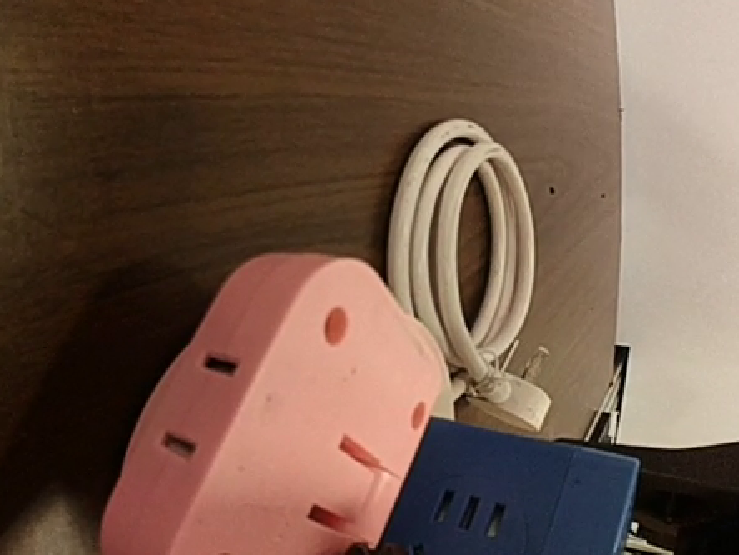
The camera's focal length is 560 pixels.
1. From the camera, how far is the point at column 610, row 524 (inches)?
4.1 inches
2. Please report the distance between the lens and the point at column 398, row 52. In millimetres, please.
175 millimetres
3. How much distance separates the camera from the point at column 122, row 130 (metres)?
0.097 metres
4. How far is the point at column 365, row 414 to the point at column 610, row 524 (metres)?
0.061 metres
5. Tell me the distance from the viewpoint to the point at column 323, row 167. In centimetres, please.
14.9 centimetres
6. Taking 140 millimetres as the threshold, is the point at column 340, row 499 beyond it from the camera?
no
